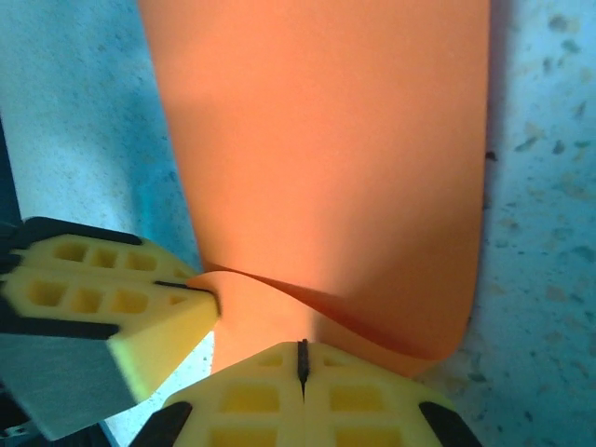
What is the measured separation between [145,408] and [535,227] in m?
0.27

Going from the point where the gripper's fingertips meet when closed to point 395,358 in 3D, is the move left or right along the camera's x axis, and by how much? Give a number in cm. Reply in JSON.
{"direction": "right", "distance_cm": 2.0}

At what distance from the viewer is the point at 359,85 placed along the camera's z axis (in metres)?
0.07

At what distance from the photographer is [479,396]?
0.234 ft

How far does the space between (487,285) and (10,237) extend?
0.466 ft

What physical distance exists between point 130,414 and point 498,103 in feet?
1.05

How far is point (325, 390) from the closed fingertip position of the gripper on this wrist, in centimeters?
2.7

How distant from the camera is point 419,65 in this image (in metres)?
0.07

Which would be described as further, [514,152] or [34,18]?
[34,18]

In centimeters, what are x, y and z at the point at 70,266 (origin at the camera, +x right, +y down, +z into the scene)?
(-7.5, 1.3, 11.9)

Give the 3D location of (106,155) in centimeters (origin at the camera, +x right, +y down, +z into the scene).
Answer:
(-11.0, -4.1, 20.8)

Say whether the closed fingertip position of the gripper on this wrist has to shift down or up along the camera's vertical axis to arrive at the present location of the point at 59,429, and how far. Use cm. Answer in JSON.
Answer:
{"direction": "down", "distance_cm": 3.2}

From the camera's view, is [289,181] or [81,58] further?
[81,58]

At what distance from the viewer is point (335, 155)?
0.08 m

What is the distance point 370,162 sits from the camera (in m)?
0.08

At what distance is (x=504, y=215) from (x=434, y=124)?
0.02 m

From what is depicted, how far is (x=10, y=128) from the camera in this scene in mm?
462

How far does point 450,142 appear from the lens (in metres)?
0.07

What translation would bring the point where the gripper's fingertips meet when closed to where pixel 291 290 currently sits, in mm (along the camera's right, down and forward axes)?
(-4, -17, 11)

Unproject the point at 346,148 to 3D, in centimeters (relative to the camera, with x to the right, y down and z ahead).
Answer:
(1.1, -1.8, 8.1)

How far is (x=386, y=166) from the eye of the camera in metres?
0.07

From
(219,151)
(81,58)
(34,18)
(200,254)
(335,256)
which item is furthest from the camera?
(34,18)

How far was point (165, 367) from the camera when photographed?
0.12 metres

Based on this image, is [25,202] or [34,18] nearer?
[34,18]

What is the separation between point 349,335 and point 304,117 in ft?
0.18

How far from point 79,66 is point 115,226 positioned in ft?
0.32

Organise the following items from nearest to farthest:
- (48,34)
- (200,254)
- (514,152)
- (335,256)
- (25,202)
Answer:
(514,152) < (335,256) < (200,254) < (48,34) < (25,202)
